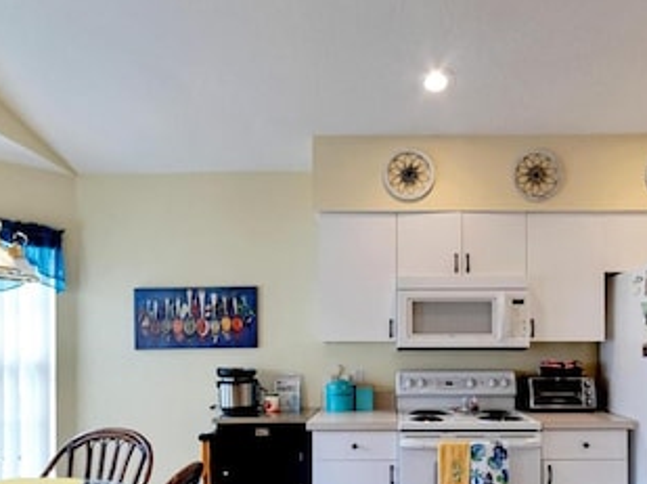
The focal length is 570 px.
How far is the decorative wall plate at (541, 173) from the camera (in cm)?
350.0
